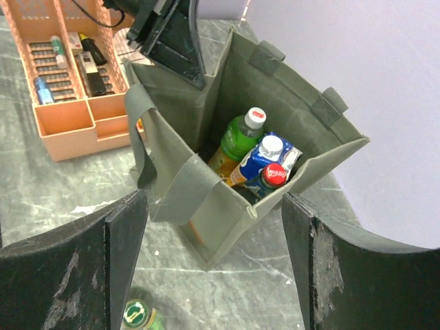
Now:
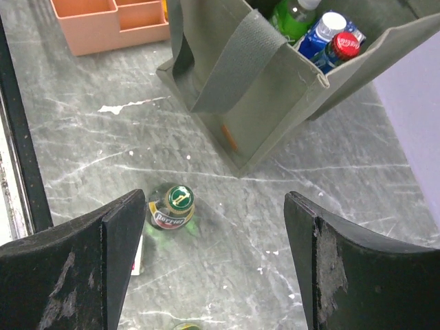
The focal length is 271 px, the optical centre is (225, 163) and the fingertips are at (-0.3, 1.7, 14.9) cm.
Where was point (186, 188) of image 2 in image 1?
[141, 303]
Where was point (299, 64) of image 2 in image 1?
[233, 196]
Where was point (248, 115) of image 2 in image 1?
[206, 219]
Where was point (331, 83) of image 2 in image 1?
[258, 214]
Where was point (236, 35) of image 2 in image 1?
[181, 174]
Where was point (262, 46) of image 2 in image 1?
[201, 184]
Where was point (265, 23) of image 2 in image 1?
[202, 166]
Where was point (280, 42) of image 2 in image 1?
[215, 181]
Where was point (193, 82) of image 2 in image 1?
[156, 193]
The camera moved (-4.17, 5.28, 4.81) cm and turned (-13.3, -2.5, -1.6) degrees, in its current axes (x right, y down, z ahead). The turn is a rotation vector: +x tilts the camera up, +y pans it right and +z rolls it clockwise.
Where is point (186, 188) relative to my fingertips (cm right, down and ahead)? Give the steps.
Match in image 1: (141, 303)
Lens distortion: small
Without the rotation = (141, 303) rotated by (13.3, 2.5, 1.6) degrees = (158, 228)
Disparity in y = 228 - 188 = 40 px
Pixels from centre = 228 - 163 = 65 px
Depth = (focal length * move down - pixels from centre * move ahead) / disparity = (271 * 5.28 - 65 * 4.81) / 40 = (1430.88 - 312.65) / 40 = 1118.23 / 40 = 28.0 cm
Right of the camera = (x - centre x) * depth / focal length = (186 - 225) * 28.0 / 271 = -4.0 cm
Down from the camera = (y - centre y) * depth / focal length = (188 - 163) * 28.0 / 271 = 2.6 cm
From the fingertips = (right, down, depth) - fingertips = (-4.0, 2.6, 28.0) - (-0.3, 1.7, 14.9) = (-3.7, 0.9, 13.1) cm
If I closed now, would that point be between the fingertips? no
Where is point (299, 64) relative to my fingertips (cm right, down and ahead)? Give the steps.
Match in image 1: (233, 196)
Lens distortion: small
Without the rotation = (233, 196) rotated by (13.3, 2.5, 1.6) degrees = (245, 133)
Disparity in y = 133 - 64 = 69 px
Pixels from centre = 133 - 163 = -30 px
Depth = (focal length * move down - pixels from centre * move ahead) / disparity = (271 * 5.28 - (-30) * 4.81) / 69 = (1430.88 - (-144.3)) / 69 = 1575.18 / 69 = 22.8 cm
Right of the camera = (x - centre x) * depth / focal length = (299 - 225) * 22.8 / 271 = 6.2 cm
Down from the camera = (y - centre y) * depth / focal length = (64 - 163) * 22.8 / 271 = -8.3 cm
From the fingertips = (right, down, depth) - fingertips = (6.2, -8.3, 22.8) - (-0.3, 1.7, 14.9) = (6.5, -10.0, 7.9) cm
If I closed now, would that point be between the fingertips? no
